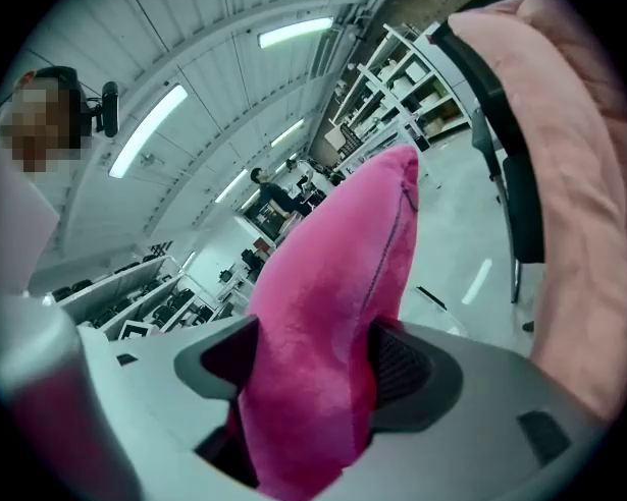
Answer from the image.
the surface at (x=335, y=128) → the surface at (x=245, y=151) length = 331 centimeters
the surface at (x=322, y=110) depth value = 385 centimeters
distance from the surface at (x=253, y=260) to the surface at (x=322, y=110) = 564 centimeters
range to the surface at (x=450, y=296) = 58 centimeters
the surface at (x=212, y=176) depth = 322 centimeters
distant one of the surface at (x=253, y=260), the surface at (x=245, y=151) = the surface at (x=253, y=260)
